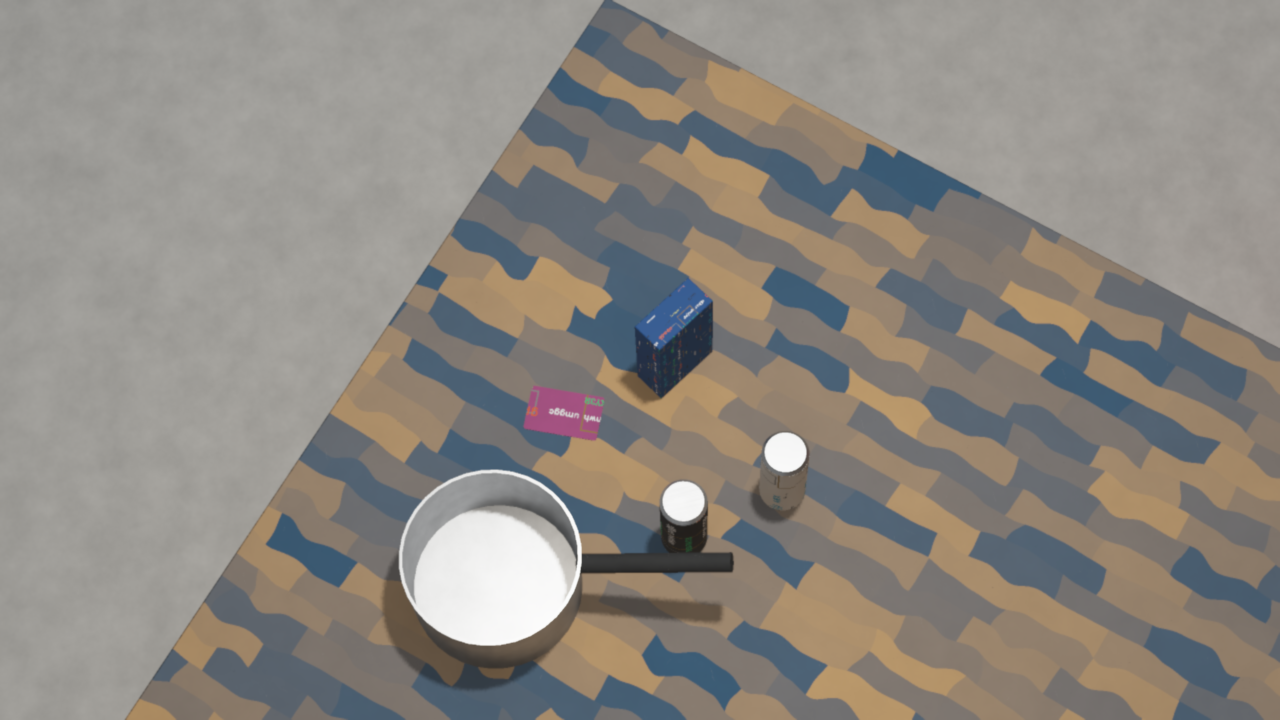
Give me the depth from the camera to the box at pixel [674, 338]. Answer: 311 cm
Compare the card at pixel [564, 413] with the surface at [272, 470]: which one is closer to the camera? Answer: the card at pixel [564, 413]
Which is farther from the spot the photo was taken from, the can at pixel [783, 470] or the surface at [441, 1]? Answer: the surface at [441, 1]
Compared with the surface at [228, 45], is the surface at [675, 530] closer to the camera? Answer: yes
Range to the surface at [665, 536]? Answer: 313 cm
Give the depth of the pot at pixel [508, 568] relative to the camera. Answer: 318 cm
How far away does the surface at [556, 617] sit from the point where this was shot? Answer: 305 cm
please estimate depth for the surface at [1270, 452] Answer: 321 cm
